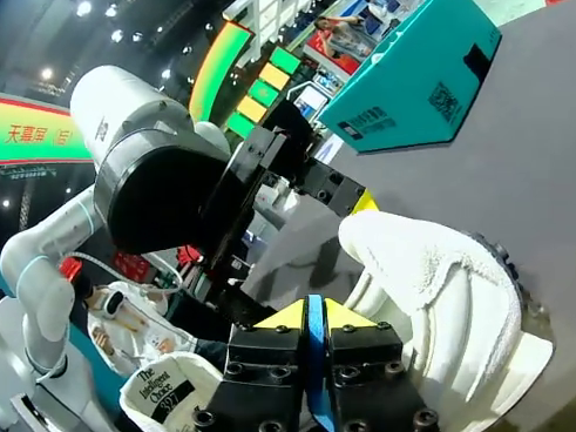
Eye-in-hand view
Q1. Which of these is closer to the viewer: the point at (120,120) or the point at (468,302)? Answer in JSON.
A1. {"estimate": "point at (468,302)"}

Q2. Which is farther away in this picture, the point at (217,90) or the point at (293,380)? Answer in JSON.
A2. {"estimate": "point at (217,90)"}

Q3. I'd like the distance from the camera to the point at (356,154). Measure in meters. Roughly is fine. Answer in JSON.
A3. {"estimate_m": 0.63}

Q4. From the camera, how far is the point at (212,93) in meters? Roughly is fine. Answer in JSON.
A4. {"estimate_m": 6.48}

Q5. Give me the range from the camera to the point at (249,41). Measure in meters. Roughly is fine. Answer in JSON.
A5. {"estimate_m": 6.04}

